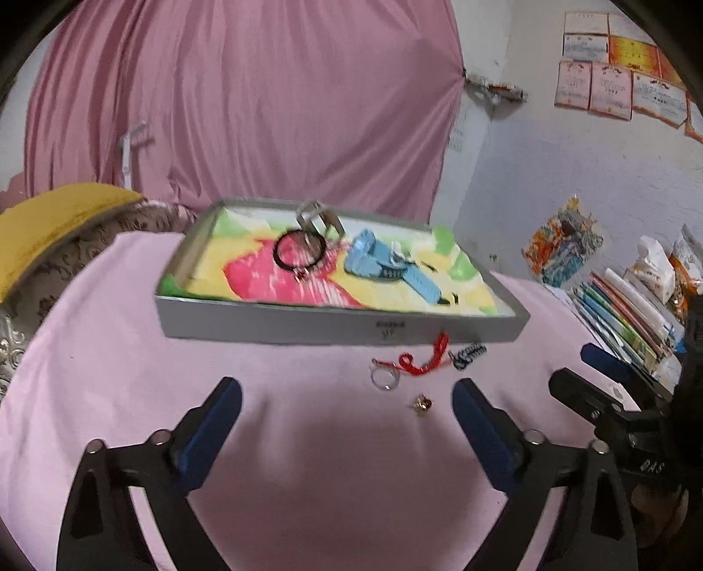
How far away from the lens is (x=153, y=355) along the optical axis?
0.146 m

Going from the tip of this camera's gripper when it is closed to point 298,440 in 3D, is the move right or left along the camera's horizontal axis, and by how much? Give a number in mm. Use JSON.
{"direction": "left", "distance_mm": 26}

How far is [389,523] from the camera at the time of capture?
10.2 cm

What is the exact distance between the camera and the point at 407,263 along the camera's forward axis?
29.1 centimetres

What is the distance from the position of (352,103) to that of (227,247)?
1.059 meters

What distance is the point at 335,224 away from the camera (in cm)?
30.1

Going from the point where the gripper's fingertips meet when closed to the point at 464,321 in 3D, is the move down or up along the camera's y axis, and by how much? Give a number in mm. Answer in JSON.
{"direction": "up", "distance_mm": 23}

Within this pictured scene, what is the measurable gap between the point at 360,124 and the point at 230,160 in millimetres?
602

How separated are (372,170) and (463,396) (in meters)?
1.244

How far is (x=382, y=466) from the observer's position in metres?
0.130

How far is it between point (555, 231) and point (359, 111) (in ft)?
3.115

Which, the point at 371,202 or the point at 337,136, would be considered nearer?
the point at 337,136

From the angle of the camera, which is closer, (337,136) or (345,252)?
(345,252)

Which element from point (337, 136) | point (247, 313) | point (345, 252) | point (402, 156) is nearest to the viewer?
point (247, 313)

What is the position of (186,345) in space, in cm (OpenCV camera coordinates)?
(-11.1, 2.7, 16.2)

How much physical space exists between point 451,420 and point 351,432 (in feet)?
0.239

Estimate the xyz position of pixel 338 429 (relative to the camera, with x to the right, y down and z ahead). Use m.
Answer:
(-0.005, 0.071, 0.145)

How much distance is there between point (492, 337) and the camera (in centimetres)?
24.6

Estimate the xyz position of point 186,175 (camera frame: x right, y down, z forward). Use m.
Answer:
(-0.740, -0.602, 0.973)

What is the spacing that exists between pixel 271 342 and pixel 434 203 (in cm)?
136.5

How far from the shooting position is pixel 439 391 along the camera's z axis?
0.186m

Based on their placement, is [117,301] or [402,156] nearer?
[117,301]

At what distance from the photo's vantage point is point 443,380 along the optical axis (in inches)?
7.72

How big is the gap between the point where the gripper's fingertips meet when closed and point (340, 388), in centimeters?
4.3

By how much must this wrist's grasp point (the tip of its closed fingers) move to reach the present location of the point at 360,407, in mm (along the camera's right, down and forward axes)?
(8, 28, 31)

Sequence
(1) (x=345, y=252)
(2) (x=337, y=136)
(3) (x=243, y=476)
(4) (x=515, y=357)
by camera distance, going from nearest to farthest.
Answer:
(3) (x=243, y=476) → (4) (x=515, y=357) → (1) (x=345, y=252) → (2) (x=337, y=136)

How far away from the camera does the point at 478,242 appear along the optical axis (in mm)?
1239
